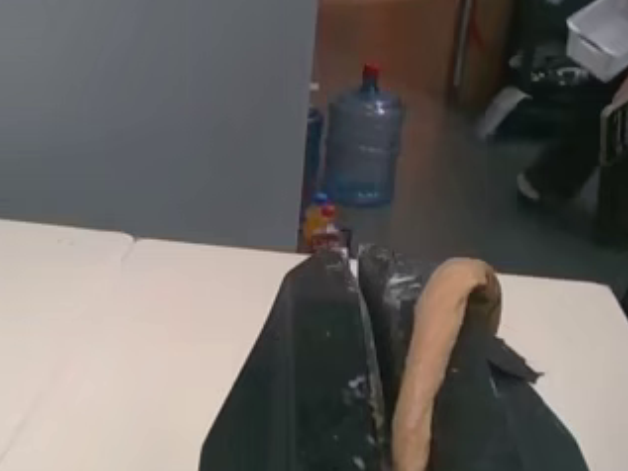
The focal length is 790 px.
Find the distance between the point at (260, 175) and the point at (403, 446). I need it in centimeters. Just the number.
84.0
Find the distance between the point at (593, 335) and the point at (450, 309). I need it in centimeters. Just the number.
54.8
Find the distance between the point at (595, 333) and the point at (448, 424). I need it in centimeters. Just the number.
56.1
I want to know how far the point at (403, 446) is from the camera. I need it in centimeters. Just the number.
6.5
